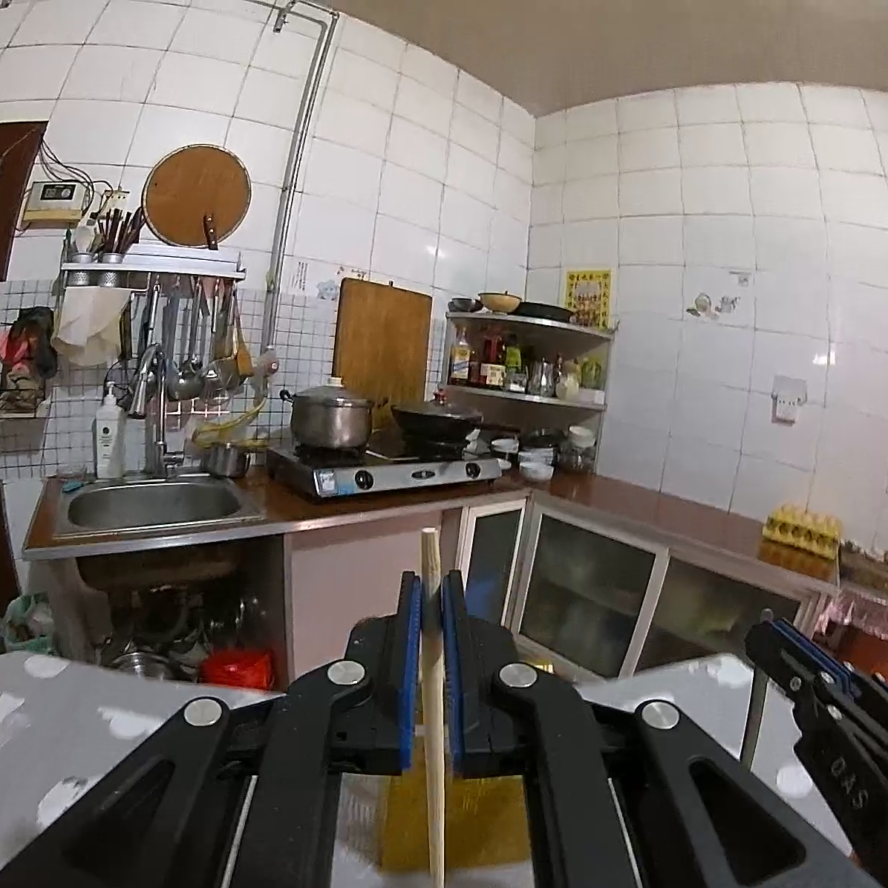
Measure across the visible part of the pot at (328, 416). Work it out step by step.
Actual span ≈ 24.9 cm
Edge pixels: (290, 426), (372, 406)
Span in pixels = √((372 - 290)² + (426 - 406)²) = 84 px
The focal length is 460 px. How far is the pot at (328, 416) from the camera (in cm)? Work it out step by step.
Distance from the camera = focal length · actual span / span in pixels = 460 · 24.9 / 84 = 136.4 cm
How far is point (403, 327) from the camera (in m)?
1.787
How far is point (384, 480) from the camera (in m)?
1.268
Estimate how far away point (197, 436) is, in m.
1.306
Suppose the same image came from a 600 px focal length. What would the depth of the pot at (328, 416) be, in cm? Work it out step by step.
Distance from the camera = focal length · actual span / span in pixels = 600 · 24.9 / 84 = 177.9 cm
